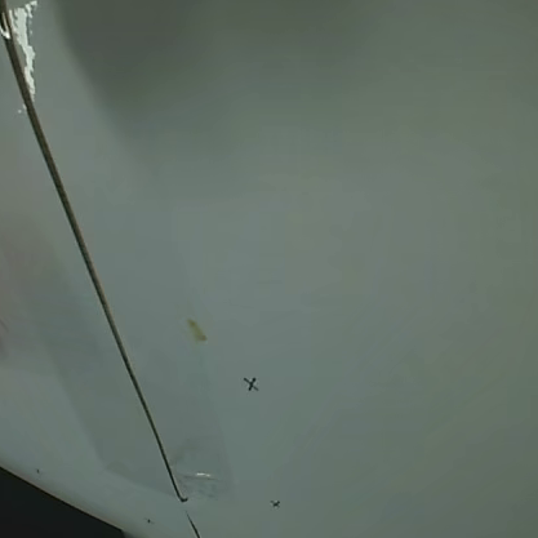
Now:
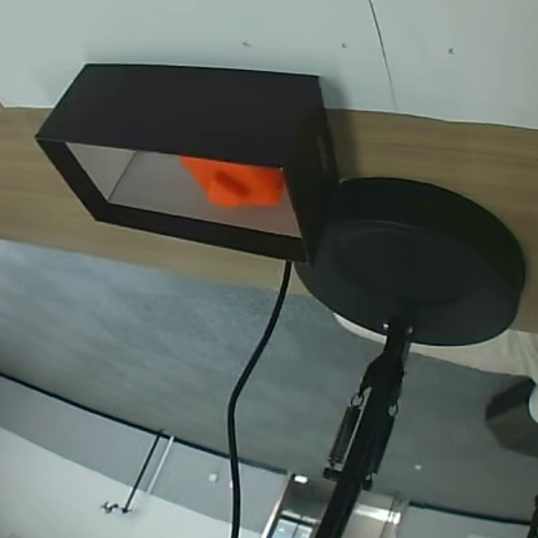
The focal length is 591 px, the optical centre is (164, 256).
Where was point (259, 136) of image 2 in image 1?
out of view
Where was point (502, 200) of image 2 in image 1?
out of view
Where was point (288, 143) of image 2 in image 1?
out of view
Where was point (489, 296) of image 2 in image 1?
out of view
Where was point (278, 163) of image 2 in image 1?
out of view
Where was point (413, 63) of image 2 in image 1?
out of view
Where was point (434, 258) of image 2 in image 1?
out of view
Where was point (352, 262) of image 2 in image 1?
out of view
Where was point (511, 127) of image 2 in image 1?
out of view
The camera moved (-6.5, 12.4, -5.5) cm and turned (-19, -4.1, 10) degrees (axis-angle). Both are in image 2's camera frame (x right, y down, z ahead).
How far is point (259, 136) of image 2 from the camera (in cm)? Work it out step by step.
Match in image 1: out of view, so can't triangulate
Depth by eye: about 27.2 cm
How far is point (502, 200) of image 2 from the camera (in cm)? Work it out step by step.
Match in image 1: out of view, so can't triangulate
Depth by eye: about 29.1 cm
